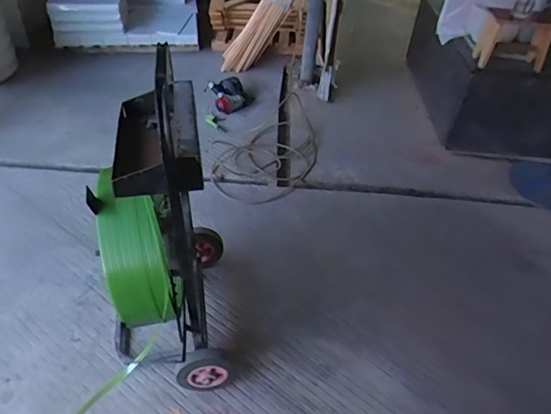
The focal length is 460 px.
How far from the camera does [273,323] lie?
1.76 meters

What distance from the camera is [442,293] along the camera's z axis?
6.532 ft

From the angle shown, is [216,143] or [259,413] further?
[216,143]

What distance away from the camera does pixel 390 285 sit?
197.7 centimetres

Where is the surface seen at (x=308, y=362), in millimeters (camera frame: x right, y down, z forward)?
(119, 555, 1656)

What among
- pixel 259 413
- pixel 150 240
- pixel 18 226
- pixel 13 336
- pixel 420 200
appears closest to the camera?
pixel 150 240

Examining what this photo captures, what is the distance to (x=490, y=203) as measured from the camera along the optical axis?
8.397 ft

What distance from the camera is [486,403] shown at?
65.15 inches

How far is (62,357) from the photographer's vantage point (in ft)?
5.25

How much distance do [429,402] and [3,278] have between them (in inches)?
66.47

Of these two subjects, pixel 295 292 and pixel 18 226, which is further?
pixel 18 226

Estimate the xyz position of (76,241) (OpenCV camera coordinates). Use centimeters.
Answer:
(-86.8, 14.8, 201.8)

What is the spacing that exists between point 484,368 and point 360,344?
0.48 meters

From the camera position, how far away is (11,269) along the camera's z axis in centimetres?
189.5

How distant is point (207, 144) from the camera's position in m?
2.72

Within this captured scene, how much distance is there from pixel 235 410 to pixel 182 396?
0.588ft

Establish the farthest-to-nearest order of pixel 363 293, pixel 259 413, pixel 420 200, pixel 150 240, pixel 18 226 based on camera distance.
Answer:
1. pixel 420 200
2. pixel 18 226
3. pixel 363 293
4. pixel 259 413
5. pixel 150 240

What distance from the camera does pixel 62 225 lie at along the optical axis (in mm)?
2134

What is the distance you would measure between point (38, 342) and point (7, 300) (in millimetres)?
248

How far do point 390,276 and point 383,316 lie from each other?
0.23 metres

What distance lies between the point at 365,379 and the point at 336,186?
118.6 cm

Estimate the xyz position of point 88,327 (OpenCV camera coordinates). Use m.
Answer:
(-0.688, 0.442, 1.705)

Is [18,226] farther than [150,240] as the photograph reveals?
Yes
